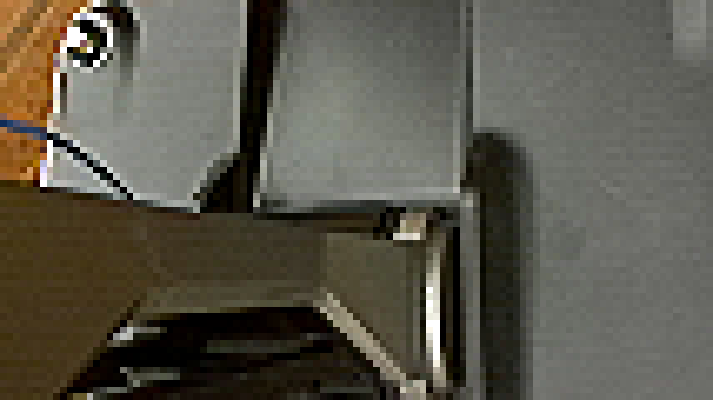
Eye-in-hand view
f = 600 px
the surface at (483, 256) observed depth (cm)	37.4
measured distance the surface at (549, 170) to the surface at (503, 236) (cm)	5.6
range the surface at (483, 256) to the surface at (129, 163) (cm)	33.0
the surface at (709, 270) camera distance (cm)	36.1
